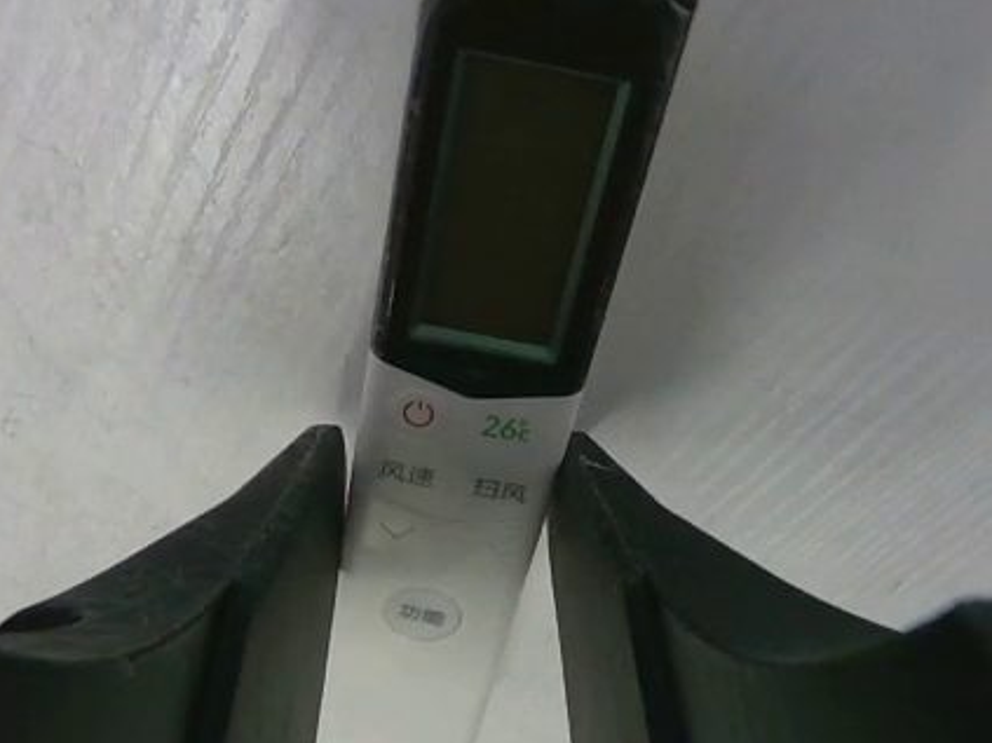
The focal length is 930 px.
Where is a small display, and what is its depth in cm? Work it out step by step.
Pixel: (531, 130)
Endpoints: (435, 193), (592, 222)
Size in pixels = sqrt((592 - 435)^2 + (222 - 193)^2) = 160 px
Actual size ≈ 1.9 cm
Depth = focal length * actual size / size in pixels = 930 * 1.9 / 160 = 11.0 cm
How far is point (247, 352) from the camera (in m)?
0.152
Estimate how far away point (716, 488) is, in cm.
16.0
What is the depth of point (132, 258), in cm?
14.4
